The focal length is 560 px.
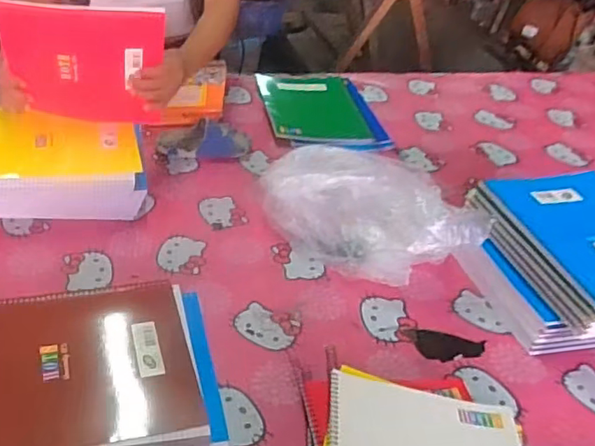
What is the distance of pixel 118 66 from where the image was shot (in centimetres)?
85.0

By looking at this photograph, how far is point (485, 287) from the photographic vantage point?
90.1cm

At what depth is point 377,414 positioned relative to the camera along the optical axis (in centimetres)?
66.5

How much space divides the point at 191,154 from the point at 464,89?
0.747 m

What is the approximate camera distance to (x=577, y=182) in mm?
954

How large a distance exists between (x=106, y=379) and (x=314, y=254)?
40.7 centimetres

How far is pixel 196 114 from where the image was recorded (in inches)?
44.38

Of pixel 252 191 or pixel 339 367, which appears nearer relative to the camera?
pixel 339 367

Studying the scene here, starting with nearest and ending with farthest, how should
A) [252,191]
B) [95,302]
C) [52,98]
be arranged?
[95,302], [52,98], [252,191]

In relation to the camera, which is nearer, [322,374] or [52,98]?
[322,374]

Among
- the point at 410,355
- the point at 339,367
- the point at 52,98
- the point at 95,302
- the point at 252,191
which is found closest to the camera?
the point at 95,302

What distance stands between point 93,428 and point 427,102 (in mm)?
1133

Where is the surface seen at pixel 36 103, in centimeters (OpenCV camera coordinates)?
(-43.8, -20.2, 87.9)

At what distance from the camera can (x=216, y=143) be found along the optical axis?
1.045 meters

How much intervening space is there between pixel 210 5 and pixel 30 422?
0.807 metres

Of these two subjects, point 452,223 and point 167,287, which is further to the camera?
point 452,223

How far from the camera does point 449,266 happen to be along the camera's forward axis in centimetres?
92.9

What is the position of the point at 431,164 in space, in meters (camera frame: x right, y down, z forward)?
(0.250, -0.114, 1.163)

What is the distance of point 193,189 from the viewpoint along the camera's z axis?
0.981 meters

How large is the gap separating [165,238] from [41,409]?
0.375m

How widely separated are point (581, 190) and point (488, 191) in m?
0.146

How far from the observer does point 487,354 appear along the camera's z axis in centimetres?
82.4

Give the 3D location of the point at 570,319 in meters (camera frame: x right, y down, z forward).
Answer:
(0.334, 0.121, 0.797)
